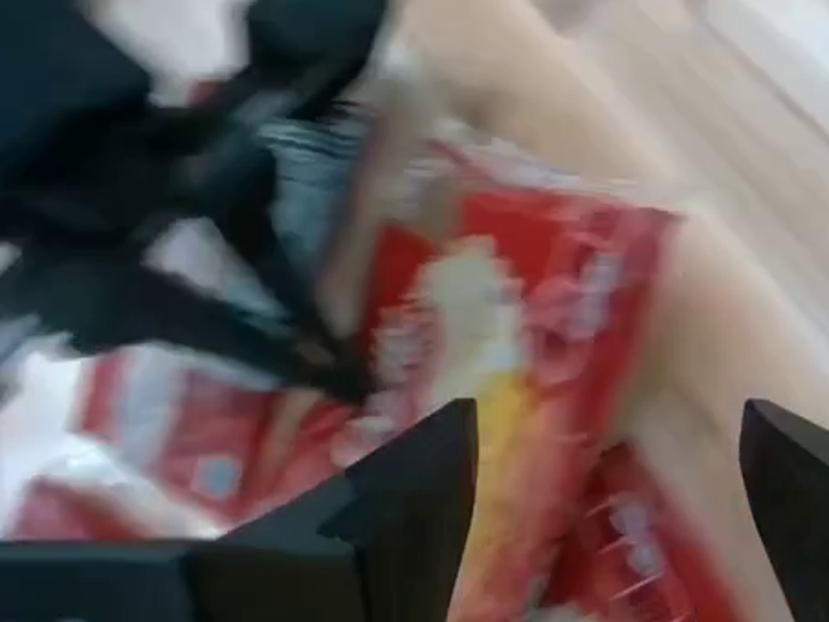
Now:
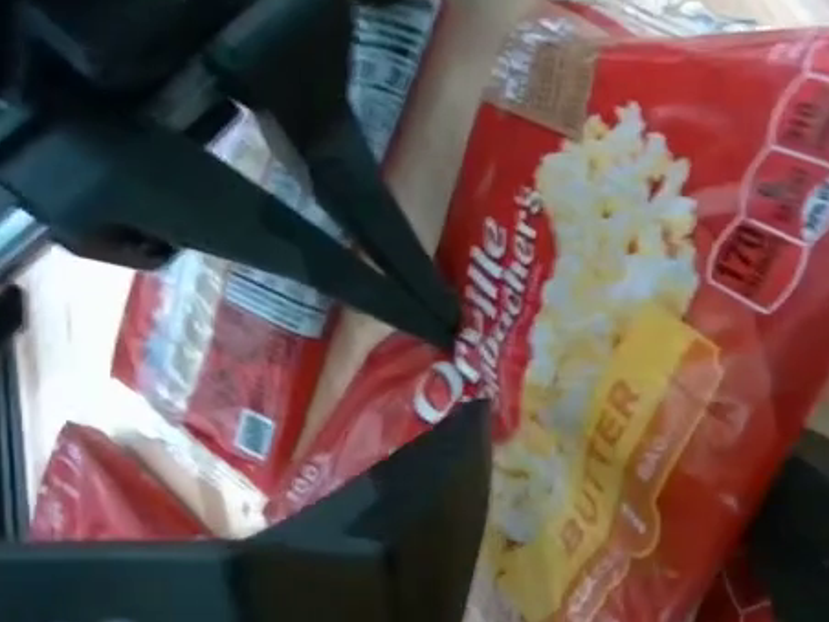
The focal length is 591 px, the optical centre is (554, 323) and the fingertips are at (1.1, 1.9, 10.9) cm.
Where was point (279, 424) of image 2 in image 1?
[237, 472]
